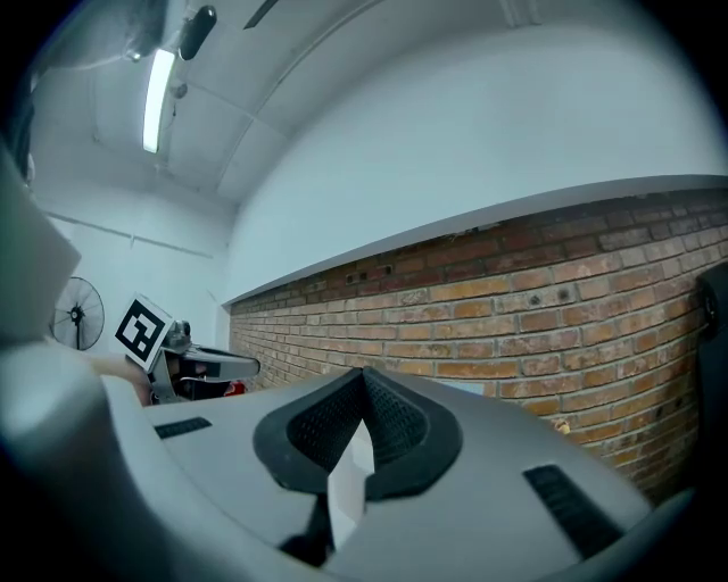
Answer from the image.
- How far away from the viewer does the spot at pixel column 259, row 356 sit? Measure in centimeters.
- around 124.4 centimeters
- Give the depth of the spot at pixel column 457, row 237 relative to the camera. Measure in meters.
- around 0.506 meters
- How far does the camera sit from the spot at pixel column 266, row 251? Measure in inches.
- around 42.6 inches
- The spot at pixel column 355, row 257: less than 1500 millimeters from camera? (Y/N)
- Y
